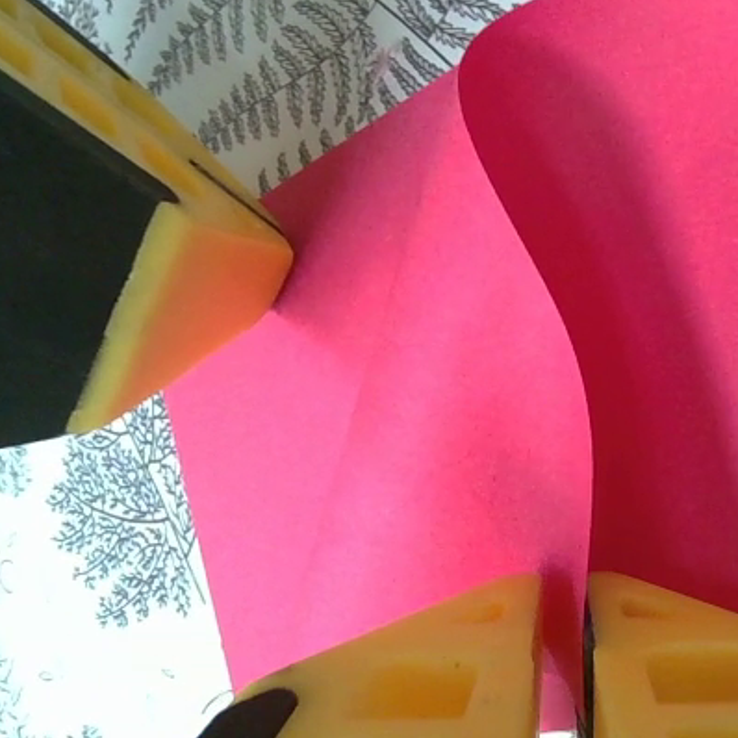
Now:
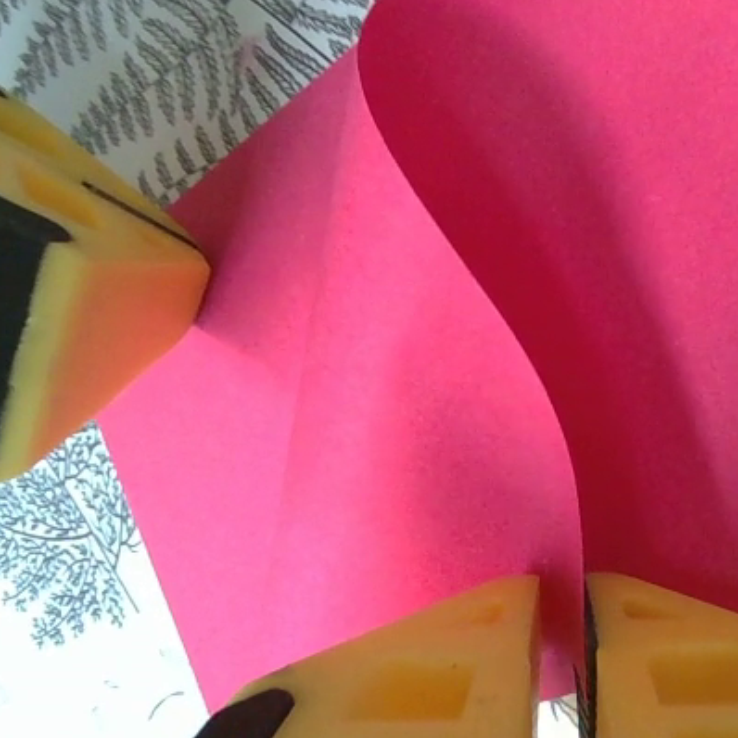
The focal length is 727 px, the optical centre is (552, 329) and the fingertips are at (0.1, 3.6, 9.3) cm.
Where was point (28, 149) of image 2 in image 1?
[147, 124]
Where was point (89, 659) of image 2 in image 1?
[150, 645]
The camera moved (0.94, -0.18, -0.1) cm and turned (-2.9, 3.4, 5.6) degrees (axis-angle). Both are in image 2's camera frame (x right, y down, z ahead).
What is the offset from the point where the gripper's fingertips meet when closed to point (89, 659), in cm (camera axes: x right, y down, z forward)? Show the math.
Same point in image 1: (150, 645)
Lens distortion: small
Without the rotation = (150, 645) rotated by (2.9, -3.4, -5.6) degrees = (133, 652)
Parallax in x = 133 − 89 = 44 px
Pixels from centre = 133 − 552 = -419 px
Depth = (focal length × move right − pixels from centre × move ahead) / parallax = (727 × 0.94 − (-419) × (-0.1)) / 44 = (683.38 − 41.9) / 44 = 641.48 / 44 = 14.6 cm
Right of the camera = (x − centre x) × depth / focal length = (89 − 552) × 14.6 / 727 = -9.3 cm
Down from the camera = (y − centre y) × depth / focal length = (659 − 329) × 14.6 / 727 = 6.6 cm
From the fingertips = (right, down, depth) − fingertips = (-9.3, 6.6, 14.6) − (0.1, 3.6, 9.3) = (-9.4, 3.0, 5.3) cm
Between the fingers? no
